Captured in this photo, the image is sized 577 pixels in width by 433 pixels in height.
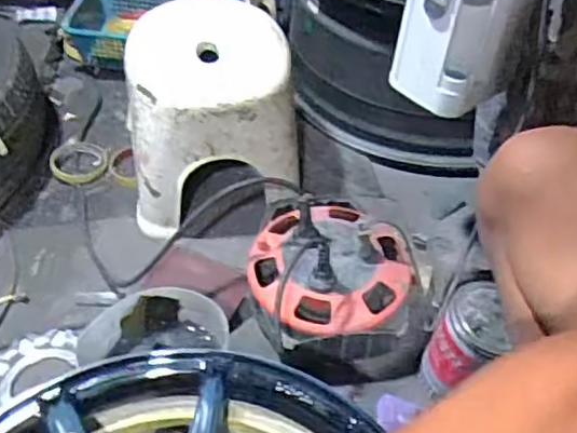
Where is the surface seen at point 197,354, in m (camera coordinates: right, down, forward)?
(-0.081, 0.124, 0.598)

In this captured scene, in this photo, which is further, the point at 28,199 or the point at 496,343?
the point at 28,199

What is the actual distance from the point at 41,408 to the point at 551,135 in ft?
1.536

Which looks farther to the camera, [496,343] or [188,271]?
[188,271]

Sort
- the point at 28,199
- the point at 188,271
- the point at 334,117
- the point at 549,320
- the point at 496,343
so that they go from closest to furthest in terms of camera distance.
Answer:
the point at 549,320, the point at 496,343, the point at 188,271, the point at 28,199, the point at 334,117

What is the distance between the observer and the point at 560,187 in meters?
0.467

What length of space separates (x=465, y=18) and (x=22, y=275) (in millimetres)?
649

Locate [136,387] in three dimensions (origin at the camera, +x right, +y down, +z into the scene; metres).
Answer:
(-0.135, 0.151, 0.594)

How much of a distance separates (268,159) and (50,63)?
544 millimetres

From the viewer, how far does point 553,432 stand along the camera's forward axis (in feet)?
1.148

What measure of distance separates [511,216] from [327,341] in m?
0.342

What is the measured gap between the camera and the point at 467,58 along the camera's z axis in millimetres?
654

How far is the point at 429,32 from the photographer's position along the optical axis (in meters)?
0.639

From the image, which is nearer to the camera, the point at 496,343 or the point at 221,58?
the point at 496,343

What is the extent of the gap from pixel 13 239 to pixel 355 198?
1.623 feet

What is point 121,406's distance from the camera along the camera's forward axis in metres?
0.593

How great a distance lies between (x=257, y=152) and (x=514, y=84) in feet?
1.100

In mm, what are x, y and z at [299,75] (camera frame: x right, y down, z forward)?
(18, -237, 1093)

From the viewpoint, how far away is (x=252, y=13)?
2.972 ft

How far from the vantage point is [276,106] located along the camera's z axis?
0.839m

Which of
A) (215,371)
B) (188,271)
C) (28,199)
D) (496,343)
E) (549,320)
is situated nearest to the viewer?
(549,320)

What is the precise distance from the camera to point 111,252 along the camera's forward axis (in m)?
0.917

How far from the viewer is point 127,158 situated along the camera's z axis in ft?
3.252
